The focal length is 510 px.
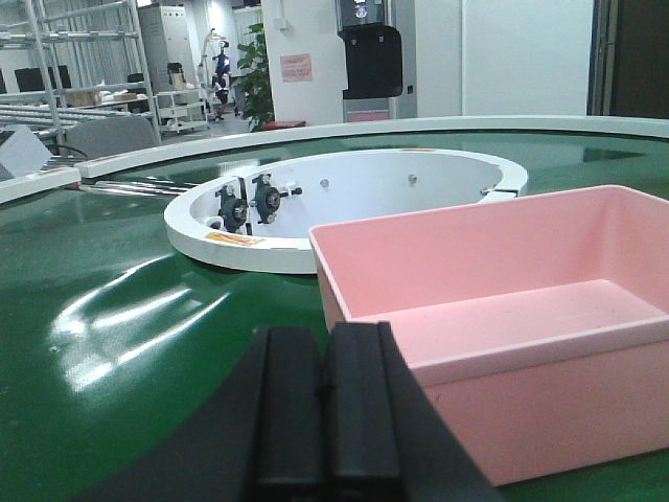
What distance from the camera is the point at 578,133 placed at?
4.446ft

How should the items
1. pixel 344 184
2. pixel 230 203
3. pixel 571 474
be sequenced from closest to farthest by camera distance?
1. pixel 571 474
2. pixel 230 203
3. pixel 344 184

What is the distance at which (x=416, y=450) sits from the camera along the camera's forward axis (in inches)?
3.21

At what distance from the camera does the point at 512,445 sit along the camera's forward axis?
29.6 cm

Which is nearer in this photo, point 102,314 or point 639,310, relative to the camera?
point 639,310

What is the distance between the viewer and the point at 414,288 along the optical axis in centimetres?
50.8

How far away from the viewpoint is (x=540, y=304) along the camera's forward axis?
0.503 m

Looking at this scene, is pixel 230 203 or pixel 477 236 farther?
pixel 230 203

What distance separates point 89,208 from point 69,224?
10.2 cm

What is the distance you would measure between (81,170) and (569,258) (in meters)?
1.165

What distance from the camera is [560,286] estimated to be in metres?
0.533

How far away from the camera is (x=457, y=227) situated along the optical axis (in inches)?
19.62

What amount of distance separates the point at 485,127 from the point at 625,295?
1095 mm

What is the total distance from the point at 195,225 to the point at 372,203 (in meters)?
0.535

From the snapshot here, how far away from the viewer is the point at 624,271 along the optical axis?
51.4 cm

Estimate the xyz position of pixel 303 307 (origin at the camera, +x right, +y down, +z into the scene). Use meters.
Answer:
(-0.021, 0.083, 0.543)

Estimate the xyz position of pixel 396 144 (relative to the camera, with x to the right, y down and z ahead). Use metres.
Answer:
(0.204, -0.233, 1.453)

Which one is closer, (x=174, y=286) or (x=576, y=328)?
(x=576, y=328)

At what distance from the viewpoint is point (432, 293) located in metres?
0.513

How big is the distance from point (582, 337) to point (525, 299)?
0.822ft

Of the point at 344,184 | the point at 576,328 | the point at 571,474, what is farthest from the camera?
the point at 344,184

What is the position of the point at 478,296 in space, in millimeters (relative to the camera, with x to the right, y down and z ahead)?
(155, 68, 522)

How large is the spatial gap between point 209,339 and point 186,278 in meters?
0.164
